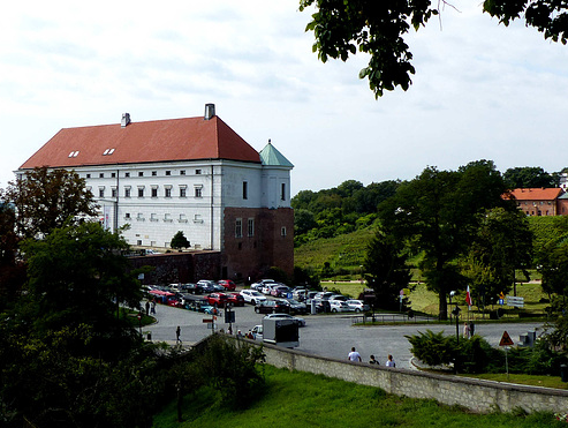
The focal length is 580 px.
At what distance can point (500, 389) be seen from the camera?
615 inches

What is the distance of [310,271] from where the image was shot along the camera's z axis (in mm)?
71459

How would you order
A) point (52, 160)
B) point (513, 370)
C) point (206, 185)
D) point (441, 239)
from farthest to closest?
point (52, 160)
point (206, 185)
point (441, 239)
point (513, 370)

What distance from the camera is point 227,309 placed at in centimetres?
3220

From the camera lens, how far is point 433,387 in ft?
57.5

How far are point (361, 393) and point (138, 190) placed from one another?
52.7m

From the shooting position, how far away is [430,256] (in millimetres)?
41703

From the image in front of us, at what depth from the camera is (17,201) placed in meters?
39.4

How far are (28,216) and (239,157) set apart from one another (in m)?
27.6

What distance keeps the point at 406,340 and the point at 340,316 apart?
1147 cm

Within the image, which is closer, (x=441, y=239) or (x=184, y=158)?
(x=441, y=239)

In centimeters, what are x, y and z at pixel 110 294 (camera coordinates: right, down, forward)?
(-752, 348, 2529)

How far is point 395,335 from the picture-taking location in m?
33.8

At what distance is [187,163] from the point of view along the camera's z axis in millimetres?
63338

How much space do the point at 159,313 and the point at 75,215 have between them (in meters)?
9.70

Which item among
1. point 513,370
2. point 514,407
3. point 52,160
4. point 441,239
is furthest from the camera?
point 52,160

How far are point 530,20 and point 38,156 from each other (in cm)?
7984

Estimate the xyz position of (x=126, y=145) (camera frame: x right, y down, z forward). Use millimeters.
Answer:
(-19105, -8249, 70420)

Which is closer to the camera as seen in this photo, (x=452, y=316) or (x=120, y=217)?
(x=452, y=316)

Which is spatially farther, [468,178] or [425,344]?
[468,178]

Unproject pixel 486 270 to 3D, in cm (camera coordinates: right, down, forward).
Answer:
(1548, 431, 4352)

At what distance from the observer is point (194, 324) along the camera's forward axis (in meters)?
38.7

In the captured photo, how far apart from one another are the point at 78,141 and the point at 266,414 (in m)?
64.7
